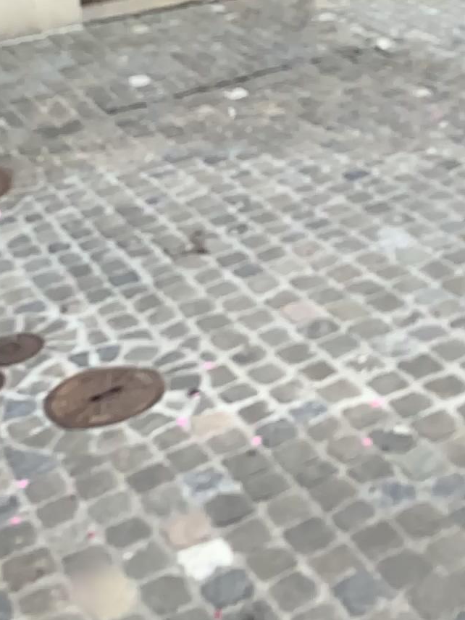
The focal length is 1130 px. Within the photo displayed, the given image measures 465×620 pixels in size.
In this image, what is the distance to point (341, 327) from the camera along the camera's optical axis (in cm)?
294

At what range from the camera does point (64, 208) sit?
155 inches

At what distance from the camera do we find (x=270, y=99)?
4.67 m

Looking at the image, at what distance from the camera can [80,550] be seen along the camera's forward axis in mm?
2300

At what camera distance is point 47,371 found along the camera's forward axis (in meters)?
2.96

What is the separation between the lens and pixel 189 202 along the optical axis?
12.6 feet

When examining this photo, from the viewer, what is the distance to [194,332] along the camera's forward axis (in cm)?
303

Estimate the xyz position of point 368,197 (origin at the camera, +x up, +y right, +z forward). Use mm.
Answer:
(367, 443, 3669)

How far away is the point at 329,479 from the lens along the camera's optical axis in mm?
2388

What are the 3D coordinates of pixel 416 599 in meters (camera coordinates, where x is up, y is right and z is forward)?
(-0.51, 0.33, 2.04)

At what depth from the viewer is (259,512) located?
2.33 metres
